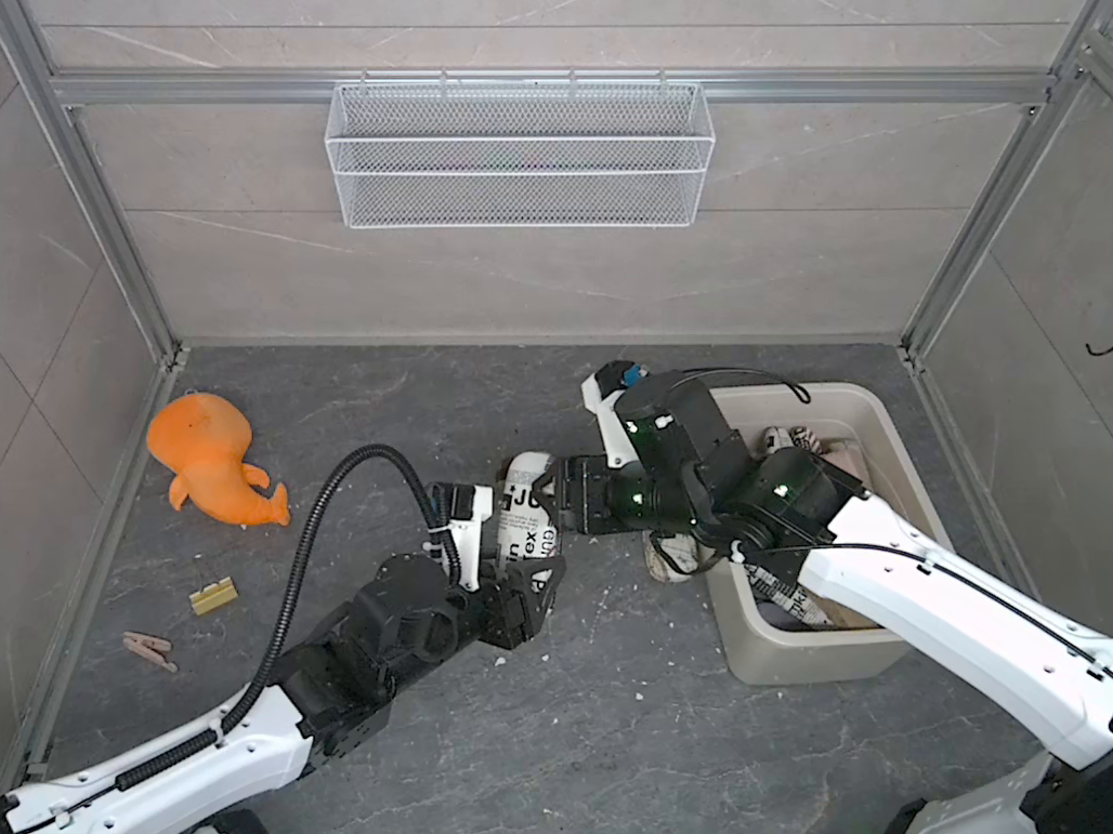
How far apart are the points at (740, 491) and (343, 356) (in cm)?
81.0
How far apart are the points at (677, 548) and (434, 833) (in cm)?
41.7
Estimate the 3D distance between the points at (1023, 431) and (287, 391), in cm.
104.8
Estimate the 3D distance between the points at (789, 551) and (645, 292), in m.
0.745
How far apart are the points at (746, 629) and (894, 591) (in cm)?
30.0
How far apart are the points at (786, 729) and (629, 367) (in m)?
0.478
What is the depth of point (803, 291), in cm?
118.9
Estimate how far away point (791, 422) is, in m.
0.972
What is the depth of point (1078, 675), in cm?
43.1
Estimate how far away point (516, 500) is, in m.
0.757
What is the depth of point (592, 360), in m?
1.211
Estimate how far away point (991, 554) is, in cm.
102.3
